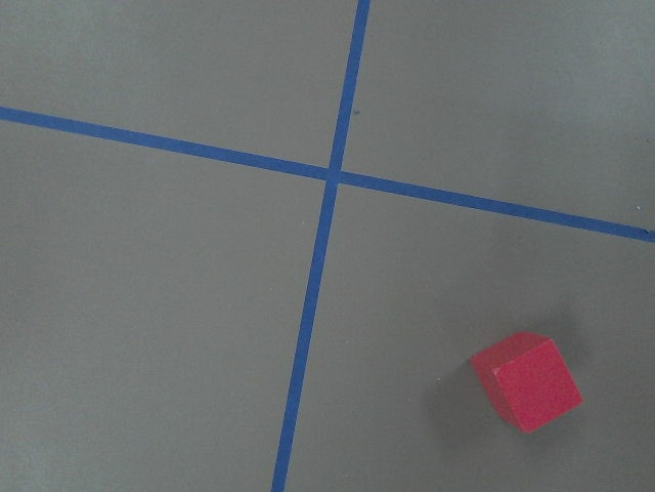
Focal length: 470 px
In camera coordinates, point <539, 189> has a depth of 16 inches.
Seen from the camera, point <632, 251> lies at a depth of 16 inches.
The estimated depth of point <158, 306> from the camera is 15 inches.
